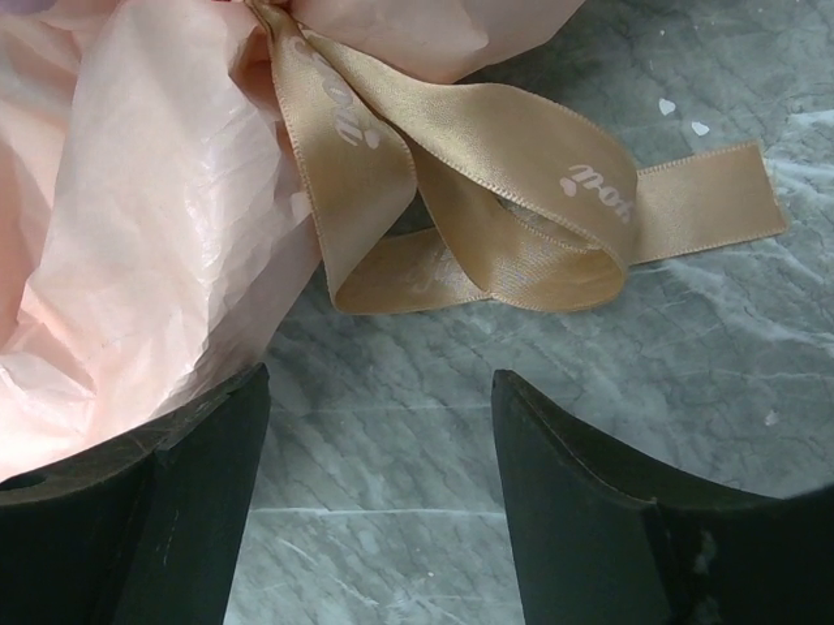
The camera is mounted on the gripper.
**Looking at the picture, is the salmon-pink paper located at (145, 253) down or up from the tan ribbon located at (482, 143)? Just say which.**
down

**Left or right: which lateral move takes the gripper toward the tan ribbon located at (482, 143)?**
right

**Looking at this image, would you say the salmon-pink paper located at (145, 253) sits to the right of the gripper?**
nope

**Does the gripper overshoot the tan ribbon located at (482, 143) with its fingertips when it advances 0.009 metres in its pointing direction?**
nope

